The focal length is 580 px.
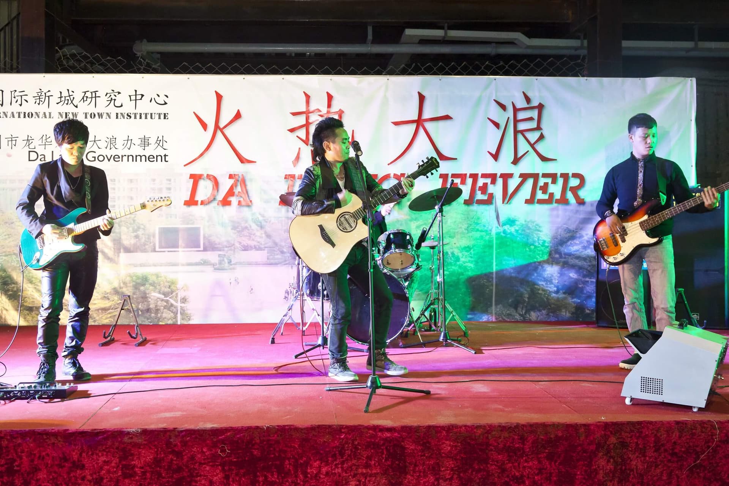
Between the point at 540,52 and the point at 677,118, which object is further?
the point at 540,52

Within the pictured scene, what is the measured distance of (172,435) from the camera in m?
2.97

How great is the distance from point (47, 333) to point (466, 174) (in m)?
4.94

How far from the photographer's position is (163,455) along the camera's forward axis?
2.96m

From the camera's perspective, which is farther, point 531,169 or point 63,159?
point 531,169

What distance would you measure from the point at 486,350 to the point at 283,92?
13.0 ft

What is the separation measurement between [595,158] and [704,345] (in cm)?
442

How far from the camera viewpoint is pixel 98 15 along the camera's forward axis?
7.69 metres

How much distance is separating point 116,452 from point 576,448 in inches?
94.2

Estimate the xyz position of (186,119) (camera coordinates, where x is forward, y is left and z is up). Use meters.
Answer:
(7.10, 2.17, 1.52)

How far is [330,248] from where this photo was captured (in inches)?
163

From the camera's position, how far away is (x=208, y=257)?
7164 mm

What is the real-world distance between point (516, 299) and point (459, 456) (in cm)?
458

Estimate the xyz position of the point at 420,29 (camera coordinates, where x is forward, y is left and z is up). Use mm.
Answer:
(8062, -774, 2970)

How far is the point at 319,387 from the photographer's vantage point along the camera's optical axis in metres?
4.03

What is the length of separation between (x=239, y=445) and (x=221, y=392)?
0.97m

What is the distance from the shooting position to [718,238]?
6547 millimetres

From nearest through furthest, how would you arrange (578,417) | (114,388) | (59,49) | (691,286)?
(578,417) < (114,388) < (691,286) < (59,49)

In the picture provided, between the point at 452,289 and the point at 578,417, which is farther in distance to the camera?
the point at 452,289

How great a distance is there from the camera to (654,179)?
4.78 m

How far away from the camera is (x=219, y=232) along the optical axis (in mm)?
7168

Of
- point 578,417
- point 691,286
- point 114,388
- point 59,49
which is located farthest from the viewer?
point 59,49

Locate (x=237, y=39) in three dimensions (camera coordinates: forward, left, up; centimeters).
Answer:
(922, 202, 324)
